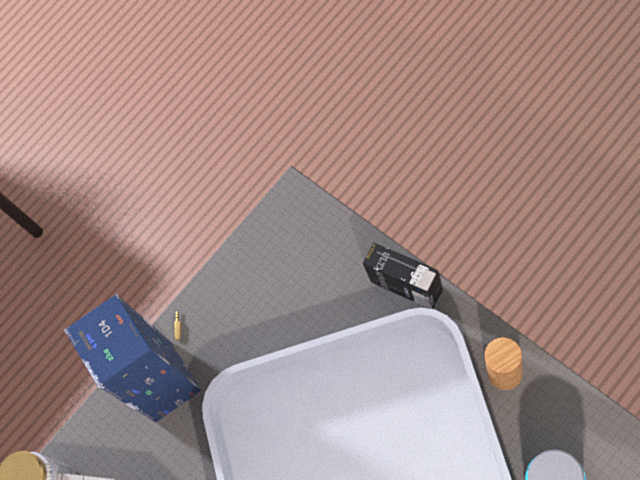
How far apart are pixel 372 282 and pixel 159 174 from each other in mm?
1239

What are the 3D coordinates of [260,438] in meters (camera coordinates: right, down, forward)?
(-0.071, 0.236, 1.298)

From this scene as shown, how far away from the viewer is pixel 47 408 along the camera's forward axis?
2.331 meters

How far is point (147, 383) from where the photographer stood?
1223 mm

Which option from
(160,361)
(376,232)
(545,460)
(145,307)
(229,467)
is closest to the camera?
(545,460)

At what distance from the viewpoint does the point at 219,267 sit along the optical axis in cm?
138.9

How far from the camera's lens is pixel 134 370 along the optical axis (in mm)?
1175

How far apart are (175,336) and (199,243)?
41.50 inches

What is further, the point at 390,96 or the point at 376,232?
the point at 390,96

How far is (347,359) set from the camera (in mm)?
1313

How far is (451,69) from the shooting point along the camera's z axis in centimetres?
244.3

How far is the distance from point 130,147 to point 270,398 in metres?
1.331

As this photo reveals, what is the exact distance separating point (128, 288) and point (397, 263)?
4.069 ft

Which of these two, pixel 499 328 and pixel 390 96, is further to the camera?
pixel 390 96

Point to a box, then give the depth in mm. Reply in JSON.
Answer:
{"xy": [132, 359], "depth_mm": 1156}

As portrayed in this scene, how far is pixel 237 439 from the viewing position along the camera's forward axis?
130.2 cm

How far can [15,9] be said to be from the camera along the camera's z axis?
272.4cm

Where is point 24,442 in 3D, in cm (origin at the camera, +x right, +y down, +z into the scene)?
(-62.7, 43.0, 231.3)
